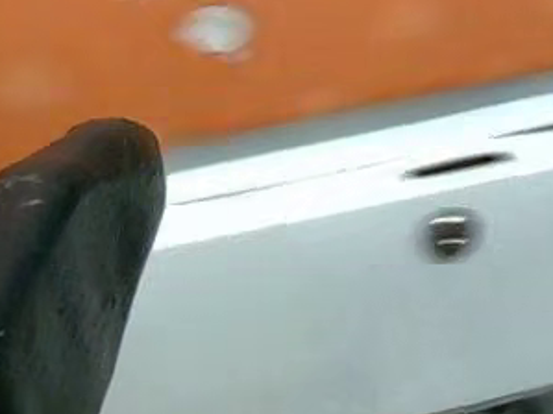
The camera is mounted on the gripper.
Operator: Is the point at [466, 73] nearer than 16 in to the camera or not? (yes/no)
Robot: Yes.
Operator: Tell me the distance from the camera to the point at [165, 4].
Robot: 9.7 in.
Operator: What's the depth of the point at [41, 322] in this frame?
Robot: 2.6 in.
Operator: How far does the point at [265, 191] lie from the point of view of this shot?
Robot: 11.5 in.
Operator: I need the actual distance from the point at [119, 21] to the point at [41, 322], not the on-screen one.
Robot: 7.7 in.
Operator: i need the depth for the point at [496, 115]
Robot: 11.5 in.
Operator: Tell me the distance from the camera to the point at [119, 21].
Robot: 9.7 in.
